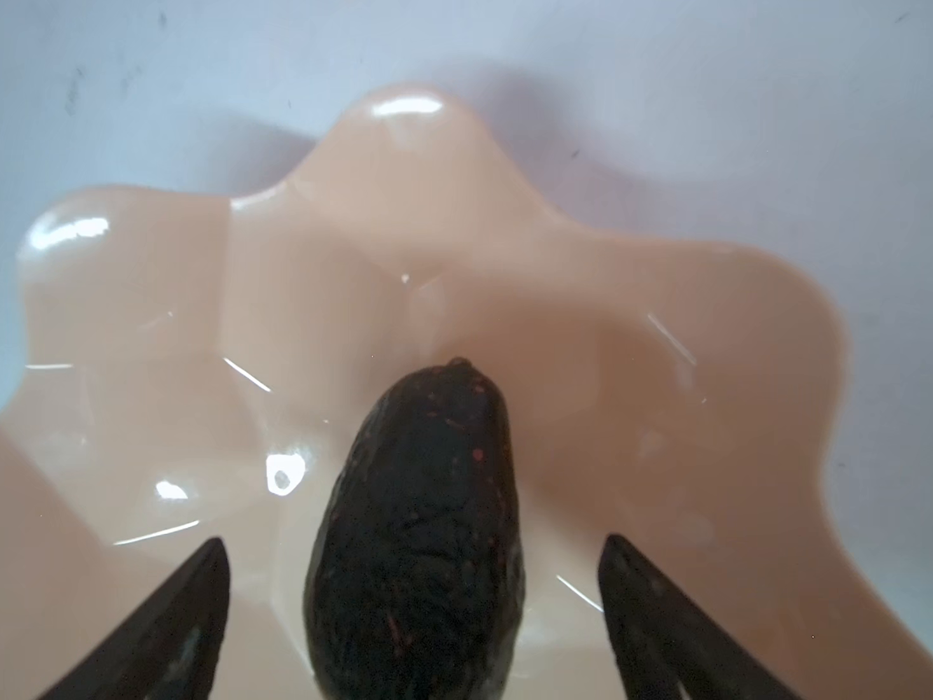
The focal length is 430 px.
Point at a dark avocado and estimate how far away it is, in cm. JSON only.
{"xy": [416, 571], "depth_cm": 9.3}
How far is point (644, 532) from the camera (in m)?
0.12
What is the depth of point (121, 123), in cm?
19.5
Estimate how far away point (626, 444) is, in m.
0.13
